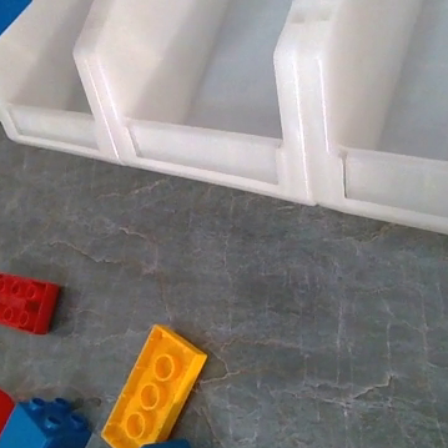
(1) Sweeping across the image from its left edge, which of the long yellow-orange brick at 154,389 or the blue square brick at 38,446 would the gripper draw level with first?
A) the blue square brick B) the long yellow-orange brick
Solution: A
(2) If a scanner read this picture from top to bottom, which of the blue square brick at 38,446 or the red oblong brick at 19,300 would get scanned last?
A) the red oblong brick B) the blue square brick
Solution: B
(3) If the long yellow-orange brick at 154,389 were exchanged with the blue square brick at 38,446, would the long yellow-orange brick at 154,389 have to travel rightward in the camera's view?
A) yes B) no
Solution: B
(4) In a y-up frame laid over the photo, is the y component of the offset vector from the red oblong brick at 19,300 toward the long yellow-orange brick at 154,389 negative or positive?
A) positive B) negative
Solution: B
